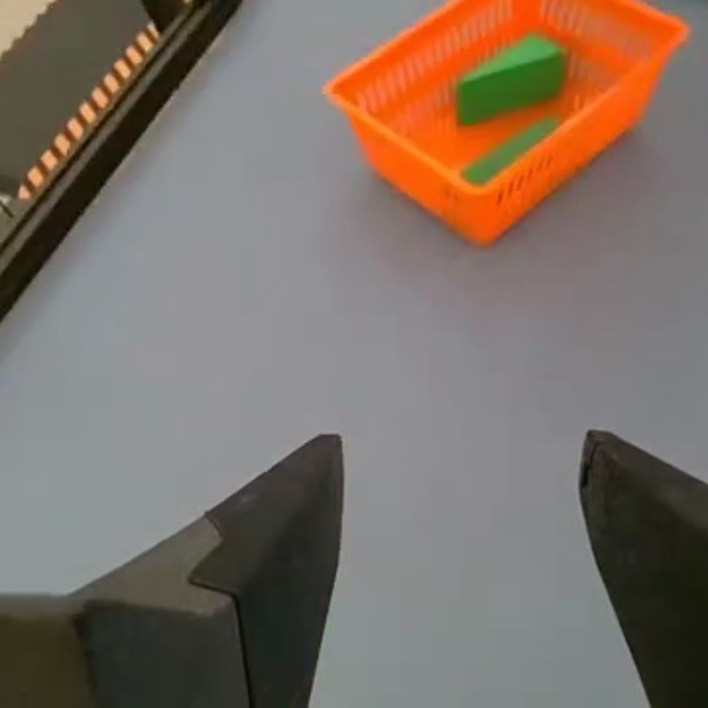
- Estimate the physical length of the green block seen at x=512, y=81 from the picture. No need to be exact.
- 6 cm
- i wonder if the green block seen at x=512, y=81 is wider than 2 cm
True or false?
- true
